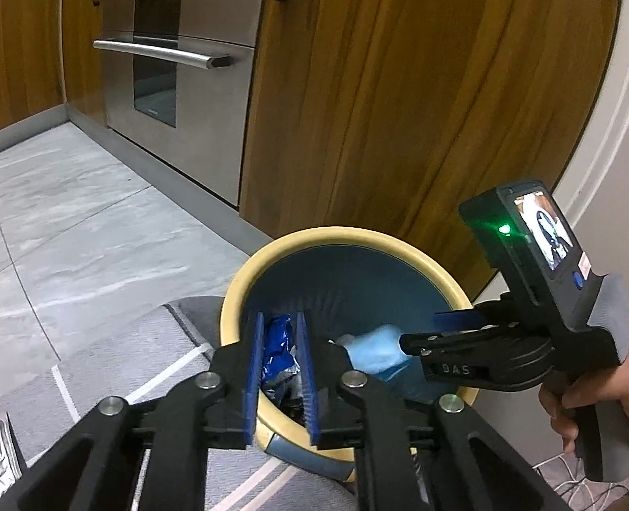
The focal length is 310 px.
(1) Next: the point at 216,394 or the point at 73,389, which is closer to the camera?
A) the point at 216,394
B) the point at 73,389
Solution: A)
(2) Find the distance between the point at 73,389 and the point at 392,410.
A) 461 millimeters
B) 269 millimeters
Solution: B)
(3) I'm wondering how far the point at 216,394 is from the point at 145,152.
A) 421 millimeters
B) 821 millimeters
Solution: B)
(4) How far away does the point at 348,493 sit from the point where this was shot?
A) 393 millimeters
B) 197 millimeters
Solution: B)
(5) Report the depth value at the point at 345,223.
A) 738 millimeters
B) 475 millimeters
Solution: B)
(6) Guess how far the point at 57,200 is from the lens.
A) 1100 millimeters
B) 380 millimeters
C) 1871 millimeters
D) 647 millimeters
Solution: D)
(7) What's the distance to the point at 392,410 from the camera position?
A) 72 millimeters
B) 37 millimeters
Solution: A)
(8) How far from the point at 348,493 is the point at 345,223?
A) 566 millimeters
B) 873 millimeters
C) 367 millimeters
Solution: C)
